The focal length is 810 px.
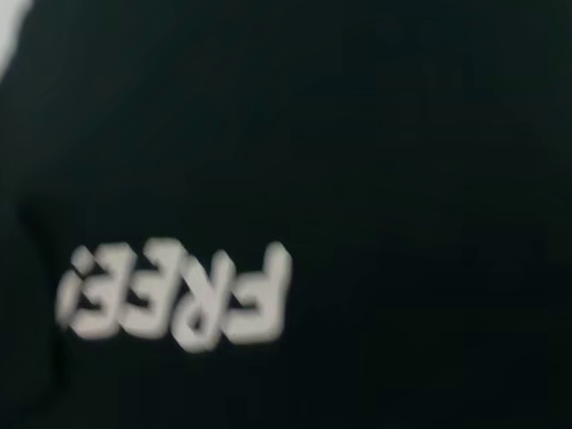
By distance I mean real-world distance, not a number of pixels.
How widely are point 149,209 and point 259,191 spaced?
84mm

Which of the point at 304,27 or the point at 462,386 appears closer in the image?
the point at 462,386

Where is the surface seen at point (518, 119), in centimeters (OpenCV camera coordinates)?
(10.0, -4.1, 35.1)

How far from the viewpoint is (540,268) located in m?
0.32

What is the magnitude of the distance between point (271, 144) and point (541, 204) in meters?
0.16

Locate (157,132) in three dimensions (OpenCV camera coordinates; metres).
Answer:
(-0.079, -0.051, 0.505)

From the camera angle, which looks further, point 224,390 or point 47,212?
point 47,212

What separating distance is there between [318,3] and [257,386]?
0.718 ft

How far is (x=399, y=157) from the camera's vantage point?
382 mm

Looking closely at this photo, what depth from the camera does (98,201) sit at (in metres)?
0.51

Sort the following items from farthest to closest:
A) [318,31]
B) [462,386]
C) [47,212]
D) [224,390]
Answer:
[47,212] > [318,31] > [224,390] > [462,386]

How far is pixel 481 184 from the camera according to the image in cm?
34.9

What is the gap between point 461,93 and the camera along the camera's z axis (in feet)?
1.23

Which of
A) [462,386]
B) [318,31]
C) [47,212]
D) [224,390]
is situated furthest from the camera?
[47,212]

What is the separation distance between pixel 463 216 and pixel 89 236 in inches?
9.94

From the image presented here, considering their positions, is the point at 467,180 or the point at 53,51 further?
the point at 53,51

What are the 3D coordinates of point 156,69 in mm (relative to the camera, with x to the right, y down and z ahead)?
(-84, -95, 533)

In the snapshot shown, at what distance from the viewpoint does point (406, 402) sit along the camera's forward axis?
12.92 inches

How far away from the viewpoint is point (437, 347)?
1.081 feet

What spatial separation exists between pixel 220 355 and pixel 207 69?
18.8 centimetres

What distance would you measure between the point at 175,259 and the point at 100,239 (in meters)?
0.07

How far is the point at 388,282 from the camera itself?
357 millimetres

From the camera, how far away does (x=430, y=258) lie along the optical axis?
1.145 ft
